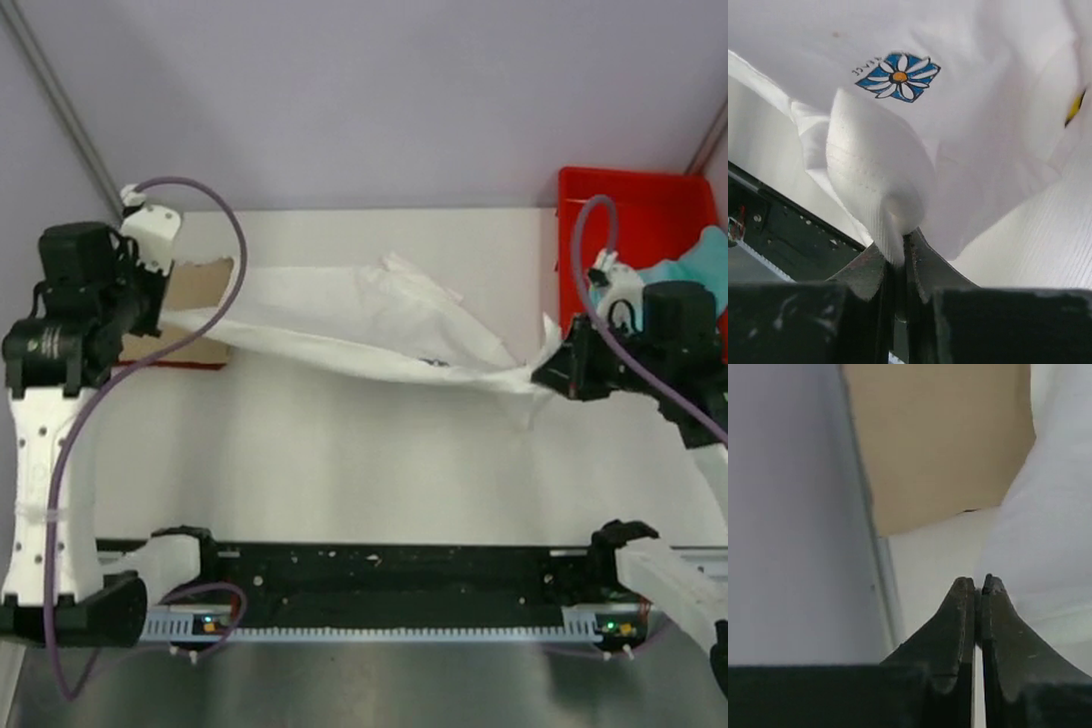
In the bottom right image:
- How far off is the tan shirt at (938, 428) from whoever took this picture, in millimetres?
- 463 millimetres
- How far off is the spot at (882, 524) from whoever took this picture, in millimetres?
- 486 millimetres
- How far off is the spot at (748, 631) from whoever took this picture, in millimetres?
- 435 millimetres
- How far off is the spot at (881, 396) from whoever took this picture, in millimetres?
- 488 millimetres
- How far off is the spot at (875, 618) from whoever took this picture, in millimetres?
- 604 millimetres
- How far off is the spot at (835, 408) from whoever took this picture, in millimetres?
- 636 millimetres
